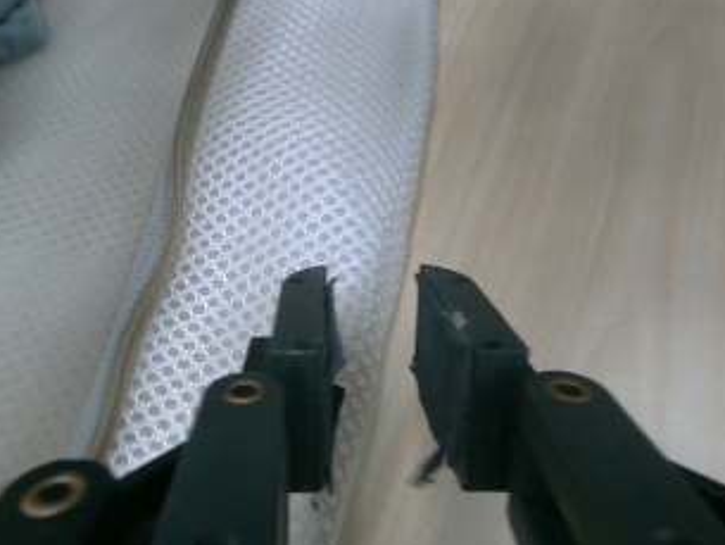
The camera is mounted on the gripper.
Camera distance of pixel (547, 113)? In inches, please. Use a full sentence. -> From the lens, pixel (547, 113) is about 6.8 in away.
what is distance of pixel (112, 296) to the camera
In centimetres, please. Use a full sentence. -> Pixel (112, 296) sits 12.2 cm from the camera.
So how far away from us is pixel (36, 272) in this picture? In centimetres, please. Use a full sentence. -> The estimated depth of pixel (36, 272) from the camera is 12.9 cm.
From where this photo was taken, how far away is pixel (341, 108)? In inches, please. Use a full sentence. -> The distance from the camera to pixel (341, 108) is 6.3 in.
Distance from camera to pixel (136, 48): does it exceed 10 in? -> no
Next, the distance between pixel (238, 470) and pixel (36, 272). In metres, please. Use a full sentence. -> The vector from pixel (238, 470) to pixel (36, 272) has a length of 0.105 m.
